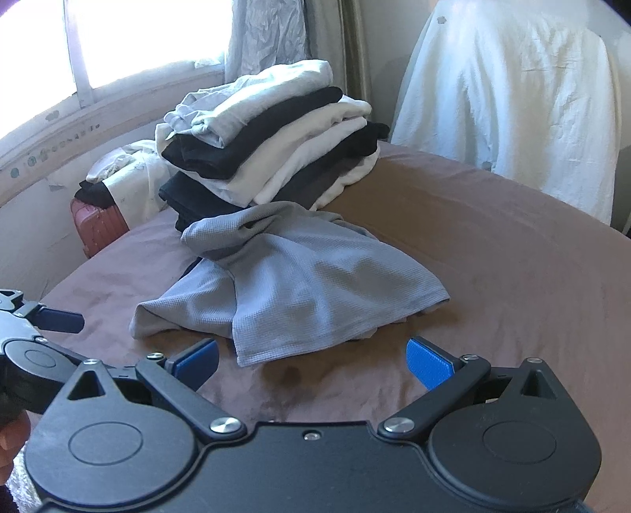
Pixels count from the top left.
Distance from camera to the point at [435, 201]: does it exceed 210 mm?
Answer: yes
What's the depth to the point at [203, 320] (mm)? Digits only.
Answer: 327
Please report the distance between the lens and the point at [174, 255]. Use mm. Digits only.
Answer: 476
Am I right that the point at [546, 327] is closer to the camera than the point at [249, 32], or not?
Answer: yes
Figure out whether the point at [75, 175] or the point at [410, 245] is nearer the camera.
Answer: point at [410, 245]
